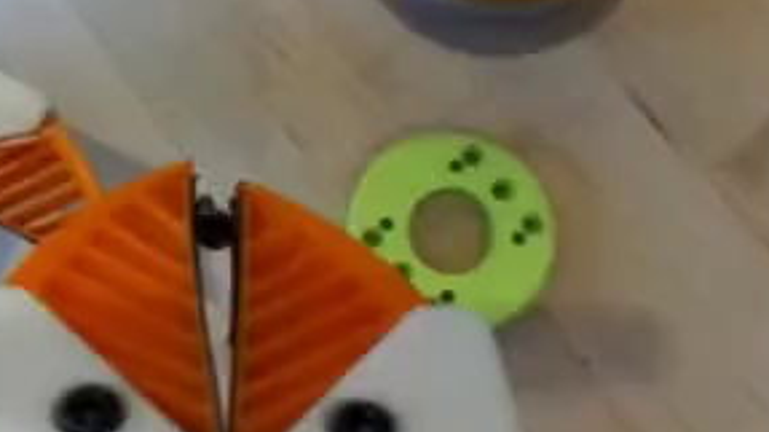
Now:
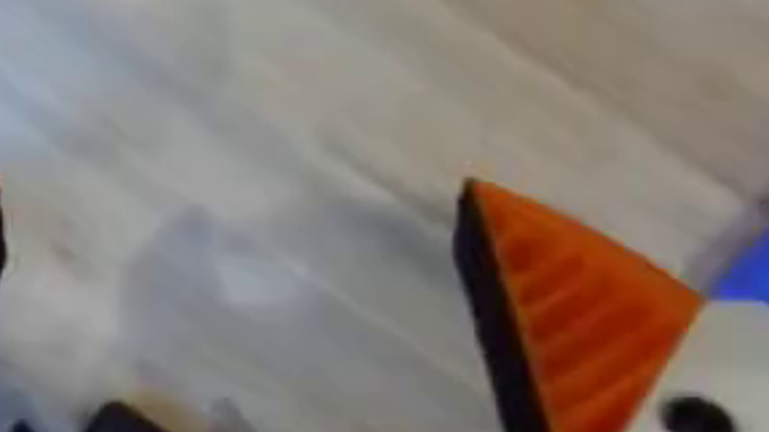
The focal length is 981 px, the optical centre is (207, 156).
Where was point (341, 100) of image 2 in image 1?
out of view
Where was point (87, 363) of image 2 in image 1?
out of view
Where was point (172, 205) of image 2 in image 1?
out of view
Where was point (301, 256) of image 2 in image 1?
out of view
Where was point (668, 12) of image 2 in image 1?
out of view
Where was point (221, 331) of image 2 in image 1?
out of view
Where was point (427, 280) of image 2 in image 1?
out of view
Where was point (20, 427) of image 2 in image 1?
out of view
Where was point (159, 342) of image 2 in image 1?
out of view
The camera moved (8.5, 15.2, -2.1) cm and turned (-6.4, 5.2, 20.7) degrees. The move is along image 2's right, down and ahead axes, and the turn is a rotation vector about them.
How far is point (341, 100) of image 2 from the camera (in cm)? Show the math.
In image 1: out of view, so can't triangulate
Depth by eye ≈ 47.4 cm
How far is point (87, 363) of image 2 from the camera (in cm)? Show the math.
In image 1: out of view, so can't triangulate
Depth by eye ≈ 47.9 cm
